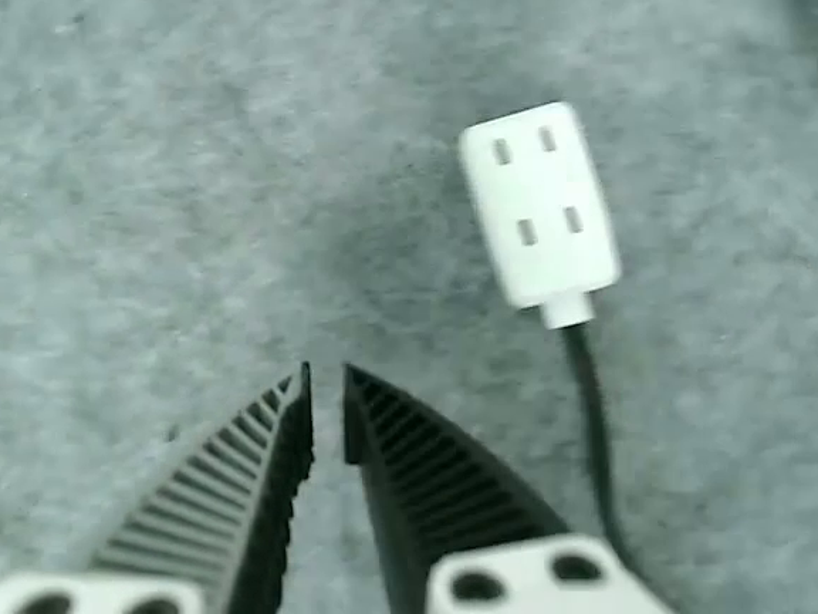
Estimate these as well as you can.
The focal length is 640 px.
The longest visible dimension of the outlet block is 43 mm.
The width across the outlet block works out to 29 mm.
In camera coordinates, the outlet block has a depth of 151 mm.
